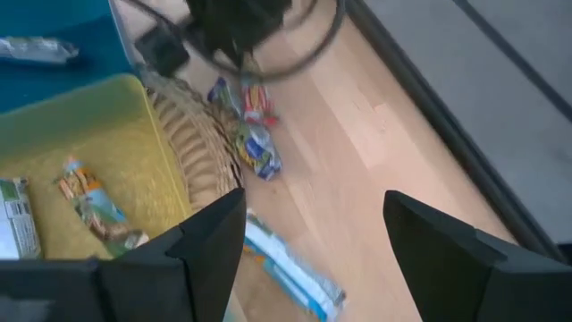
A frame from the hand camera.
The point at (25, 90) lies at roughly 0.349 metres from the camera.
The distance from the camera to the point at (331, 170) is 0.333 metres.
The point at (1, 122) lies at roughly 0.264 metres from the camera.
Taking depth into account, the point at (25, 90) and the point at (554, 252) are 0.626 metres apart.
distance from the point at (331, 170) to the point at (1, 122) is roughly 0.326 metres
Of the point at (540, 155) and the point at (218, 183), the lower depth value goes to the point at (218, 183).
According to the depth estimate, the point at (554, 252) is 0.298 metres from the camera.
